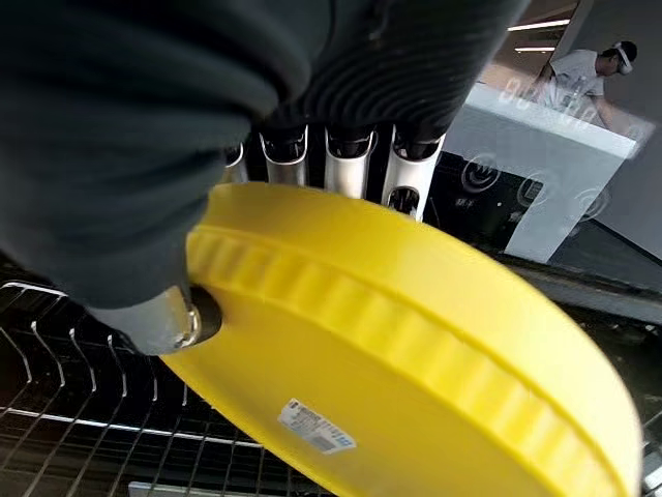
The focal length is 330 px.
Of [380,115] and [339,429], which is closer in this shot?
[380,115]

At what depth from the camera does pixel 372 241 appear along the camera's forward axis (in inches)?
2.97

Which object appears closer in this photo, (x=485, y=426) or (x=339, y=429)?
(x=485, y=426)

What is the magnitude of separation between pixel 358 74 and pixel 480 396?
69 mm

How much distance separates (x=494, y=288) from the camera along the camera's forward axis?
7.4 centimetres

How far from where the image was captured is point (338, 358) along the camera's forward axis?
78mm

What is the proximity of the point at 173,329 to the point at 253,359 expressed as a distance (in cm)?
3.1

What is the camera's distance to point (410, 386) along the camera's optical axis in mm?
69

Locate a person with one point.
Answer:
(584,68)

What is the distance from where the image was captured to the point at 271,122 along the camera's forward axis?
82 millimetres

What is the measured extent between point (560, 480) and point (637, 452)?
0.102 ft

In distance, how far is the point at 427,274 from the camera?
72mm

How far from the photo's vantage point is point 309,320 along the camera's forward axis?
0.071m

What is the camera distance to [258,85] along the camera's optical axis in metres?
0.049

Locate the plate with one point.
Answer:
[413,341]

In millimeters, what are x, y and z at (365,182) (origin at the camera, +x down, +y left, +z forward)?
(-30, -18, 118)

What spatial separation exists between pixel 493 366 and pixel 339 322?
3.3 cm

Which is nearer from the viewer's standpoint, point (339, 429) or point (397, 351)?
point (397, 351)

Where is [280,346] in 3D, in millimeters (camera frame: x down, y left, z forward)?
(22, 9, 88)
